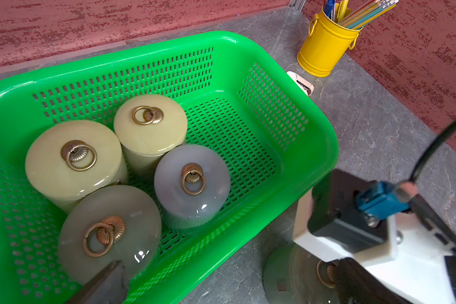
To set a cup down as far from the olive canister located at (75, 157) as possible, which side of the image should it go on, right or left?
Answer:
right
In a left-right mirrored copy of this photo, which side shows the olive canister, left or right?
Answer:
right
